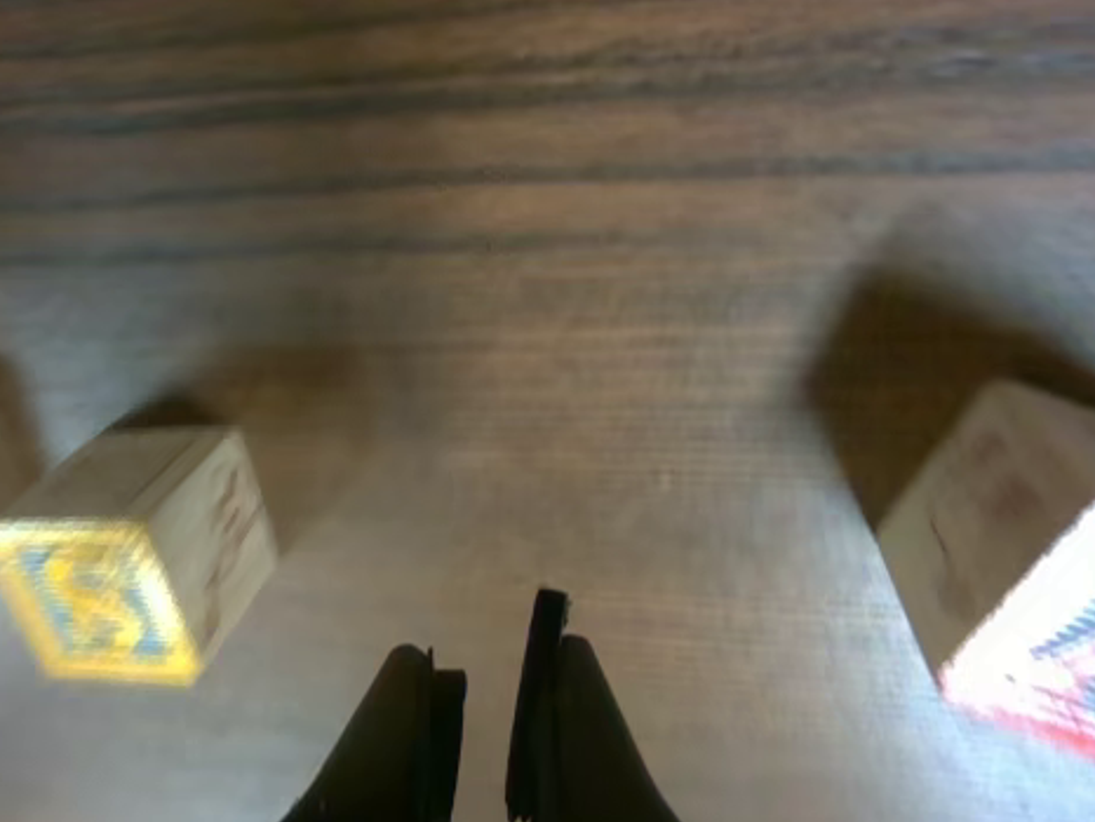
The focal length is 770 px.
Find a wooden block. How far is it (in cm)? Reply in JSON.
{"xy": [132, 548], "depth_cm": 11.3}
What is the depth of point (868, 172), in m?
0.095
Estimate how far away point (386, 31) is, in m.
0.101
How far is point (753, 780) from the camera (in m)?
0.145
